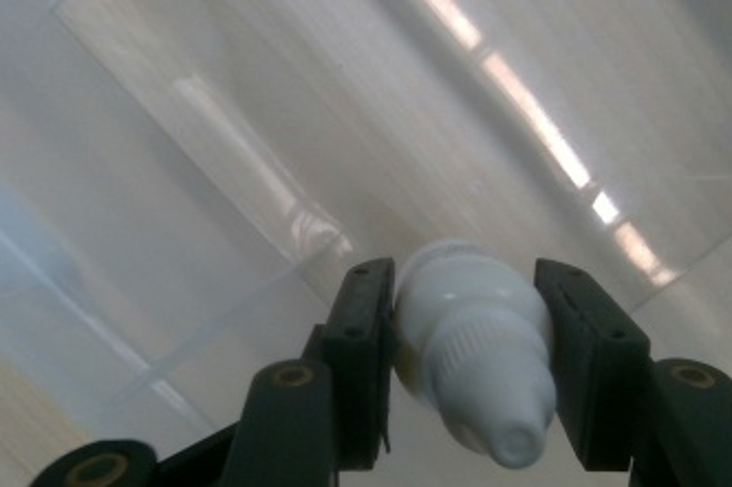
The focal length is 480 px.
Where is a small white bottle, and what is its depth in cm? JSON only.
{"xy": [472, 314], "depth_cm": 7.9}
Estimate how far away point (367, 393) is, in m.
0.074
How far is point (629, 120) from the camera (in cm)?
16.4
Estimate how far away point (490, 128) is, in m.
0.165
